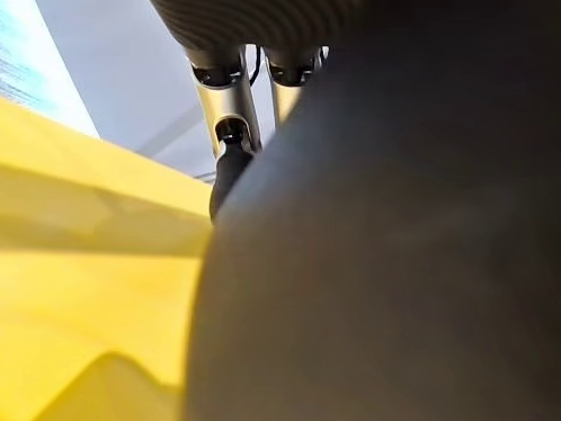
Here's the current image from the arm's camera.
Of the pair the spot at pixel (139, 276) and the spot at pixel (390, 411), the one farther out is the spot at pixel (139, 276).
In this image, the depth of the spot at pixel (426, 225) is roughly 2.4 in.
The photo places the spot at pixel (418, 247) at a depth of 2.4 in.
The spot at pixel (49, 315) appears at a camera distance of 4.7 in.
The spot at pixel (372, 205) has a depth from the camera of 2.8 in.
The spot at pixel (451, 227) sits 2.3 in from the camera.
